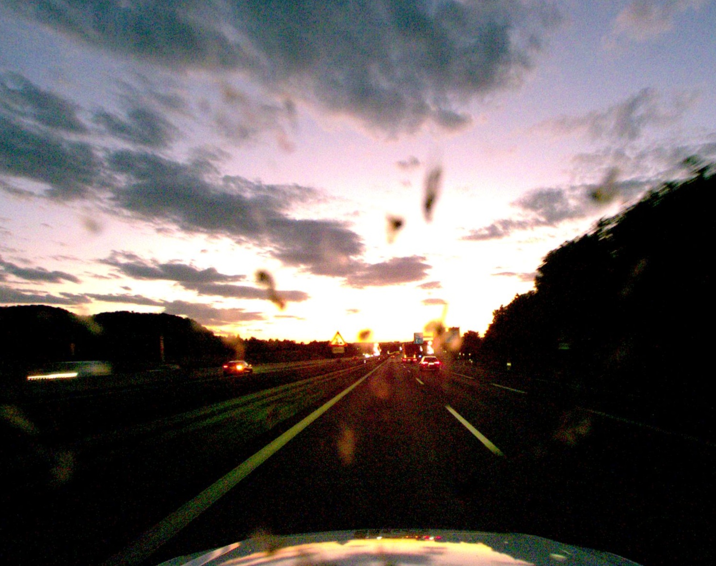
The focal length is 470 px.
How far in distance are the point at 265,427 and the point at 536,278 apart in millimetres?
55491

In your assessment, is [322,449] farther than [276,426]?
No

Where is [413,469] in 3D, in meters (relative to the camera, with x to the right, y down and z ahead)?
(0.72, 2.42, 5.86)

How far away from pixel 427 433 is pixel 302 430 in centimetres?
255

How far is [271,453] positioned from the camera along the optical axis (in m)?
7.10

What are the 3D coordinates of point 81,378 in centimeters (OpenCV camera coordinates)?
(-1887, 643, 3233)

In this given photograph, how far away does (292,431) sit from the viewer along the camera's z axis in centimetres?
923

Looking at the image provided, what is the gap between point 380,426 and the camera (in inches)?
384

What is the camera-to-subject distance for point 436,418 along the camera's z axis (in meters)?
10.7

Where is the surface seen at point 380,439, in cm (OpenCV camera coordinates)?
(40, 278, 815)

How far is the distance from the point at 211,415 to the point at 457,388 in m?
14.2

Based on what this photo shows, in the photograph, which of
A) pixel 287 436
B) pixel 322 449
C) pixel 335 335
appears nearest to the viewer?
pixel 322 449

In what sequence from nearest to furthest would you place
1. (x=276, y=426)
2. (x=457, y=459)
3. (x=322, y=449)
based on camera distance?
1. (x=457, y=459)
2. (x=322, y=449)
3. (x=276, y=426)

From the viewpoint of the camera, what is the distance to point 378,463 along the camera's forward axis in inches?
245

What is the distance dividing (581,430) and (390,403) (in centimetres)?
665

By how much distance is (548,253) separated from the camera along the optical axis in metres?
59.6

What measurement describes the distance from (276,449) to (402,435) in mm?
2432

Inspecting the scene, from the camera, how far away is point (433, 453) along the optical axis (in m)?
6.91

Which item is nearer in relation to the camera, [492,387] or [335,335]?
[492,387]

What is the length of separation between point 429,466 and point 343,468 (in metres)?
1.17

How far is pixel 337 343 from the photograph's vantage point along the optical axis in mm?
30110

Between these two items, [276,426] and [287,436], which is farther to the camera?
[276,426]

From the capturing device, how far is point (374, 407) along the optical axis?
43.3 feet
